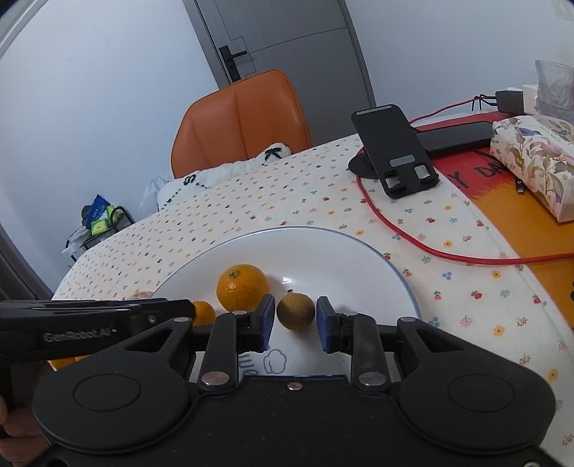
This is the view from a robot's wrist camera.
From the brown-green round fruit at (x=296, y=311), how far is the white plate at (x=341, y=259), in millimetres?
57 millimetres

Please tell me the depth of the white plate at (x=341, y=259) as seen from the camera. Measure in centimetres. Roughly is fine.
18 centimetres

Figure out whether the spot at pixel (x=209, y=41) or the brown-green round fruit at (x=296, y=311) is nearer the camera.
The brown-green round fruit at (x=296, y=311)

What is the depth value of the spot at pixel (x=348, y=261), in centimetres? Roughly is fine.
17 centimetres

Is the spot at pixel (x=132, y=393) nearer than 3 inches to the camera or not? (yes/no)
Yes

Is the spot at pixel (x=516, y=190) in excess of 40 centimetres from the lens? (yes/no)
No

